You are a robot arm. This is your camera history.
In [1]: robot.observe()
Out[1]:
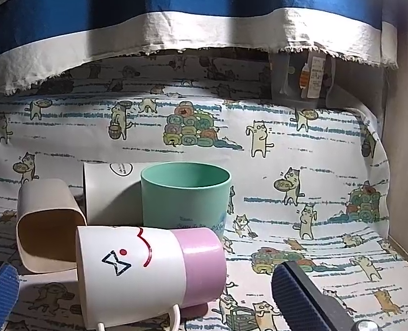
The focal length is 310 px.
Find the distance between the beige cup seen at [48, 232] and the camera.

12.0 in

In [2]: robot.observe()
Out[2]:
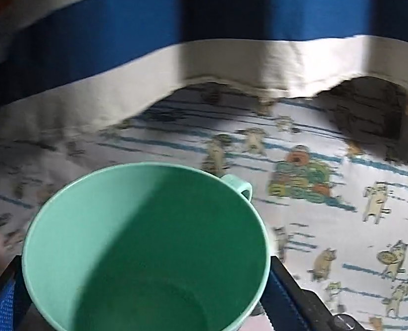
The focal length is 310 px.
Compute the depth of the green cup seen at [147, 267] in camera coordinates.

6.1 in

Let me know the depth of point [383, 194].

12.1 in

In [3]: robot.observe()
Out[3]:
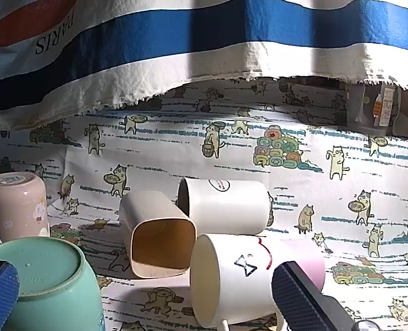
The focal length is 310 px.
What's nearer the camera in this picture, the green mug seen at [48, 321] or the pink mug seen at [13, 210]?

the green mug

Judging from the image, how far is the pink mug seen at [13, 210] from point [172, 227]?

7.2 in

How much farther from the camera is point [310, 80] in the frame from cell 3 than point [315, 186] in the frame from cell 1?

6.0 in

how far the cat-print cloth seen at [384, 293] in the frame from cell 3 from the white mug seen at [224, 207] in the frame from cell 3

9.0 in

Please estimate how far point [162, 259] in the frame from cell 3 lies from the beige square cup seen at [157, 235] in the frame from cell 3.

1.6 in

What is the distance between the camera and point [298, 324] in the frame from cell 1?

3.4 in

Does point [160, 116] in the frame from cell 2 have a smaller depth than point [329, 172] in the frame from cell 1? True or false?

true

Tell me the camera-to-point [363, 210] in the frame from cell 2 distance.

12.5 in

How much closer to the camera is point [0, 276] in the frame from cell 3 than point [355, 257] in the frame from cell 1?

9.6 in

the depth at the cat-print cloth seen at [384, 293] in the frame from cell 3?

11.2 in

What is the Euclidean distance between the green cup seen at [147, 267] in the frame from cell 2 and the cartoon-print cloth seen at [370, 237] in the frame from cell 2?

11.2 in

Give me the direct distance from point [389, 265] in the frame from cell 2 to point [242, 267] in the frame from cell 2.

11.8 in

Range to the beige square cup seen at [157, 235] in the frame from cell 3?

14.4 in

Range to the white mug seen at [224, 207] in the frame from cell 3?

14.6 in

